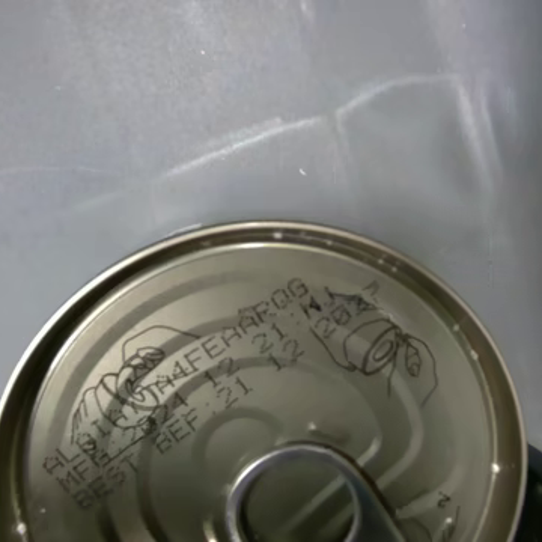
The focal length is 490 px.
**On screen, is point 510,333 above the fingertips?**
Yes.

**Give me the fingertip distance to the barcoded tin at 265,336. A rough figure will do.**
0.03 m.

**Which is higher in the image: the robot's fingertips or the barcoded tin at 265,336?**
The barcoded tin at 265,336.

